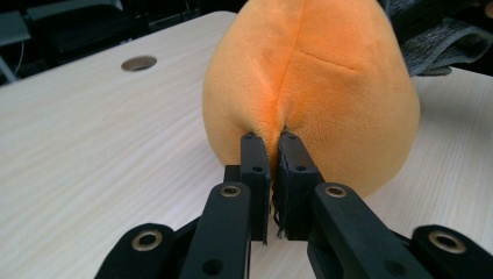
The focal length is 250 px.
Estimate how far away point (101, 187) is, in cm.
20.0
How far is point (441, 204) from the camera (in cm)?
18.1
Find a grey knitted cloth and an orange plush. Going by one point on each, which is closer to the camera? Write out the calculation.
Grey knitted cloth: at (454, 43), depth ≈ 19.7 cm
Orange plush: at (307, 76), depth ≈ 12.5 cm
Compare the depths: 12.5 < 19.7
Closer to the camera: orange plush
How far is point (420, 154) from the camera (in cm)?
21.7
